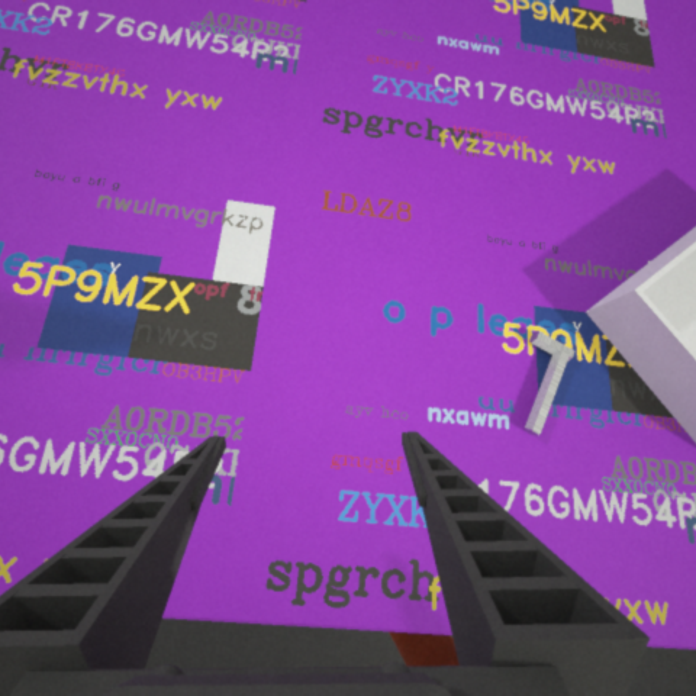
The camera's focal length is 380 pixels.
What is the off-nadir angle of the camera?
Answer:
about 17°
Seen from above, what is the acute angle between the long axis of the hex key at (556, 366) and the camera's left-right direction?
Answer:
about 62°
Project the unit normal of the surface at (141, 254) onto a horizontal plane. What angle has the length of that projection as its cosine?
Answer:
about 90°
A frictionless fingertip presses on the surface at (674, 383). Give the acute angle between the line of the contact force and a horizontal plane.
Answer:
about 0°
